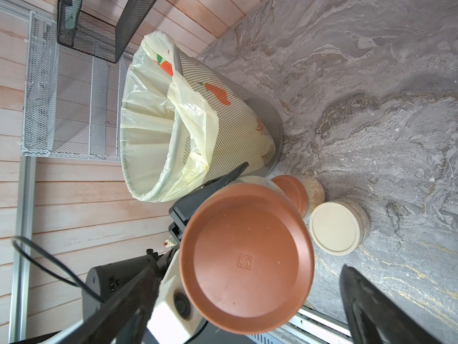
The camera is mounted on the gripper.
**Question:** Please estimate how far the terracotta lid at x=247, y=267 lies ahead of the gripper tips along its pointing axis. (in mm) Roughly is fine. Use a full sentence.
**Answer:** Along where the gripper points, the separation between its tips and the terracotta lid at x=247, y=267 is 12 mm.

